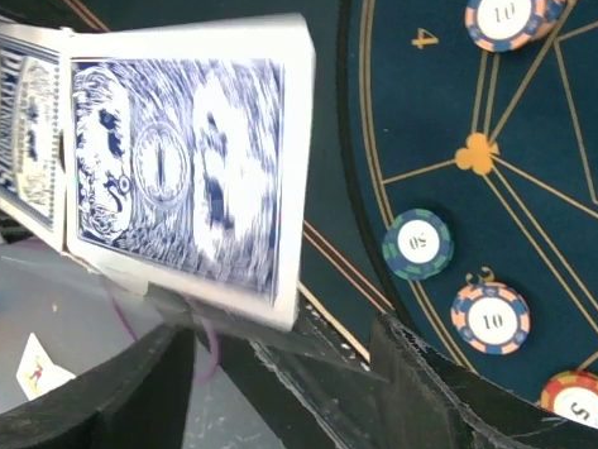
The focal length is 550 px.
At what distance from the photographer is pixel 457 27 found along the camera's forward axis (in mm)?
326

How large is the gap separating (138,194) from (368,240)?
25.0 centimetres

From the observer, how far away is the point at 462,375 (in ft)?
0.324

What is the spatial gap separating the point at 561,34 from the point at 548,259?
119 mm

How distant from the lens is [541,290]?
312mm

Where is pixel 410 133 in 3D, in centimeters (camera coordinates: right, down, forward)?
(6.9, -5.7, 35.0)

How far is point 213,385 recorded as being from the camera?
0.480m

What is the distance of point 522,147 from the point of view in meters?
0.311

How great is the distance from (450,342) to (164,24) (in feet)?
1.129

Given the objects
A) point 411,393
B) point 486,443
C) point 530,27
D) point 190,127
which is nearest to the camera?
point 486,443

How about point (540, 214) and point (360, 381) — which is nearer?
point (540, 214)

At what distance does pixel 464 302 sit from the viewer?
0.329m

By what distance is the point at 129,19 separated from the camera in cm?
49.8

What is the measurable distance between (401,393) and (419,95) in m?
0.269

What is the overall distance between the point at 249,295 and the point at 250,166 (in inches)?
1.12

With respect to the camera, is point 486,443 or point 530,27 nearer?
point 486,443

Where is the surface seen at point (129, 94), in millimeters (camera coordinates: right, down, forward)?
(-43, -33, 140)

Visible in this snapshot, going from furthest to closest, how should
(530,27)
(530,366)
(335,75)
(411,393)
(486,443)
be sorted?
(335,75)
(530,366)
(530,27)
(411,393)
(486,443)

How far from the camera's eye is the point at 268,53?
0.113 meters

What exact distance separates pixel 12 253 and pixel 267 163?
65.4 cm

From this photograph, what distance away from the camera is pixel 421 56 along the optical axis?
34.0 cm

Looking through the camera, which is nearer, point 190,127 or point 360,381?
point 190,127

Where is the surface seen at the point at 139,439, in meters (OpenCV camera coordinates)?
(-0.026, 0.035, 0.086)
